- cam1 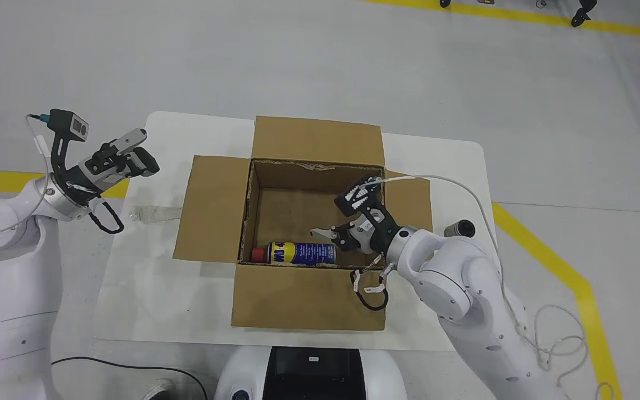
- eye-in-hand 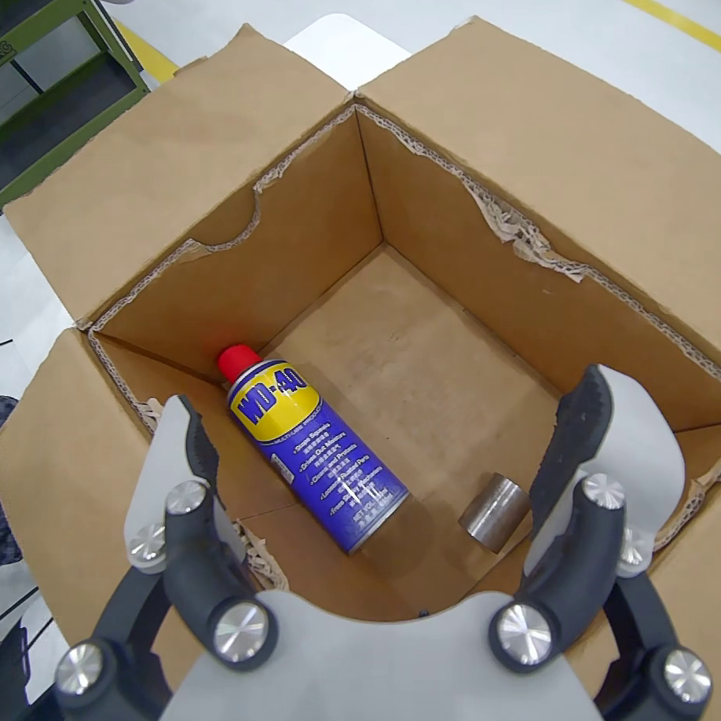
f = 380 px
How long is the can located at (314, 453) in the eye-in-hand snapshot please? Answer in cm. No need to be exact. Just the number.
16
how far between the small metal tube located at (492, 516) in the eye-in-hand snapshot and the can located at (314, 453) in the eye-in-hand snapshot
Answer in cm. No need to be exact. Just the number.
14
